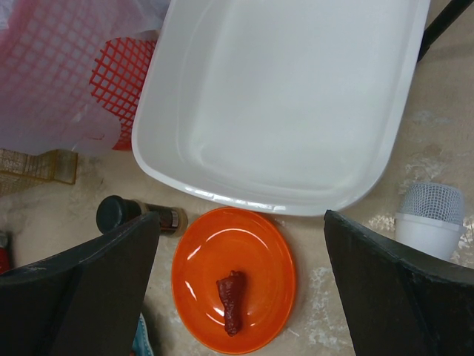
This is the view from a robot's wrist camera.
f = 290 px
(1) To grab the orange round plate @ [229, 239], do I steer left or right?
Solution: left
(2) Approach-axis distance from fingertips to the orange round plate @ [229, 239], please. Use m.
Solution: 0.081m
